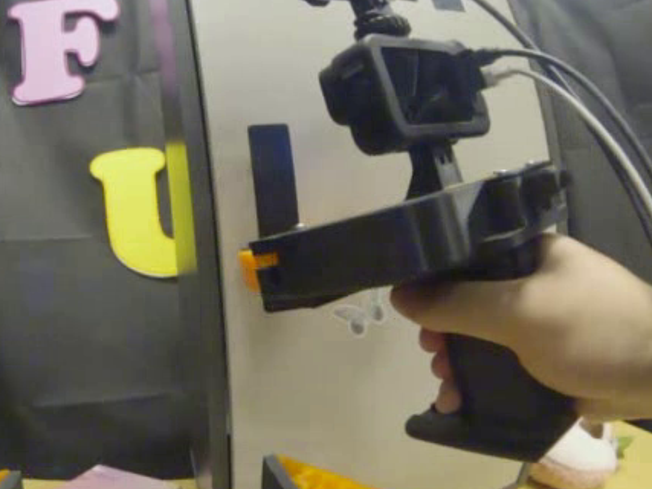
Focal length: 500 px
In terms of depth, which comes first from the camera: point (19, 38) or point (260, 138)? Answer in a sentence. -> Point (260, 138) sits closer.
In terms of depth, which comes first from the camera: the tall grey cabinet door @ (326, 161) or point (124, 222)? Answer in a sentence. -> The tall grey cabinet door @ (326, 161) sits closer.
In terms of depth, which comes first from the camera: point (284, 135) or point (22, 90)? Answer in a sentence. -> Point (284, 135) sits closer.
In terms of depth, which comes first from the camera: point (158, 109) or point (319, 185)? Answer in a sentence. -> Point (319, 185) sits closer.
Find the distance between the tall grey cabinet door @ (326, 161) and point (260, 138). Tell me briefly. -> Around 7.8 cm, point to point.
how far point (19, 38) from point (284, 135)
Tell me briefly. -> 105.7 cm or so.
